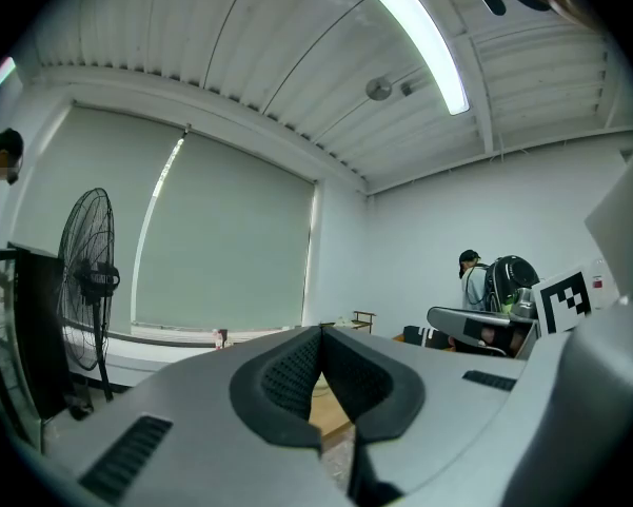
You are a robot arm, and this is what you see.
[request] depth from camera for the spot at pixel [395, 326]
In m, please.
[reply] 2.33
[request] Depth of the spot at pixel [361, 267] from the viewer, in m?
[reply] 2.80
[request] Range to the spot at pixel [231, 179], in m?
[reply] 1.65
[request] What depth does the camera see the spot at pixel [217, 304] at, in m?
[reply] 1.61
[request] what is distance of the spot at pixel [392, 318] to the camera
In m, please.
[reply] 2.39
[request] what depth is the spot at pixel [415, 332] at
In m, please.
[reply] 1.90
